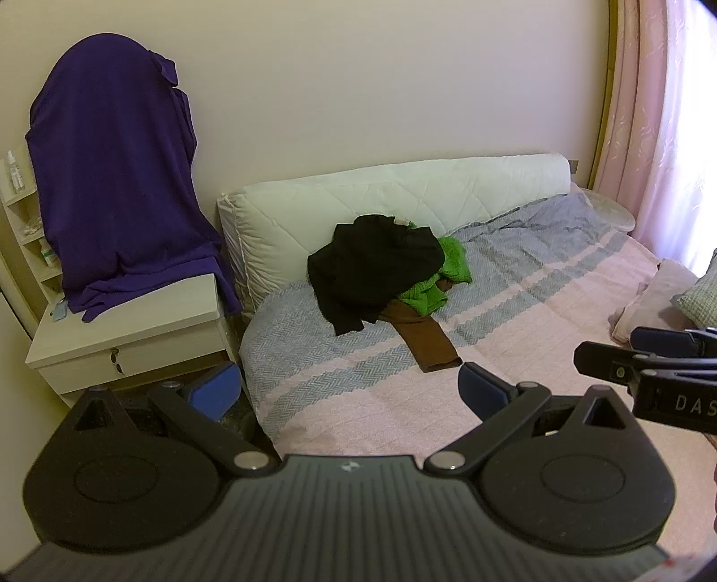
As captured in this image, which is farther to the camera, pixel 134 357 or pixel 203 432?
pixel 134 357

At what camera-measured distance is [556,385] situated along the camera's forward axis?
66.3cm

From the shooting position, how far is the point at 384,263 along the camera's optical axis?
81.5cm

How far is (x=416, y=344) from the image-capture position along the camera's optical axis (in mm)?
712

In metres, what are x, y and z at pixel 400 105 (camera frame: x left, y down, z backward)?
(-0.147, -0.614, -0.955)

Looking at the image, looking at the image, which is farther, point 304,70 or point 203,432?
point 304,70

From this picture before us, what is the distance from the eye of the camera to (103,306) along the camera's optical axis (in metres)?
0.74

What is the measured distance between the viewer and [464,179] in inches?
41.97

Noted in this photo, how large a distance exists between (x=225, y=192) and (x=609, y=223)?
5.398ft

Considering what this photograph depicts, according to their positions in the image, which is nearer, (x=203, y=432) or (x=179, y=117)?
(x=203, y=432)

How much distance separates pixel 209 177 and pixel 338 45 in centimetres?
53.9

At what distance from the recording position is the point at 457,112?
41.12 inches

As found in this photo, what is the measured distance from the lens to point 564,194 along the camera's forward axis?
51.95 inches

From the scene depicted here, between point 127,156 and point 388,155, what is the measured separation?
799 mm

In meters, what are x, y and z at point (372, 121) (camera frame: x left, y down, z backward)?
(-0.052, -0.544, -0.949)

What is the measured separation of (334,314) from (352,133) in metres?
0.57

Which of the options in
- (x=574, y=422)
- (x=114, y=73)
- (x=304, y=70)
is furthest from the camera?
(x=304, y=70)

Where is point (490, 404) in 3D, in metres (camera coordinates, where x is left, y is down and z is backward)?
(-0.046, 0.038, -0.103)

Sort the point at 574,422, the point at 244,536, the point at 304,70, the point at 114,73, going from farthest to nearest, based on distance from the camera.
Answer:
the point at 304,70 > the point at 114,73 > the point at 574,422 > the point at 244,536

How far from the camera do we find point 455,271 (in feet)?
2.95

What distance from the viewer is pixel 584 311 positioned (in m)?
0.86

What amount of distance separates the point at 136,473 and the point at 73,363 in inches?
35.91

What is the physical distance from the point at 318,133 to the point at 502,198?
2.355 feet
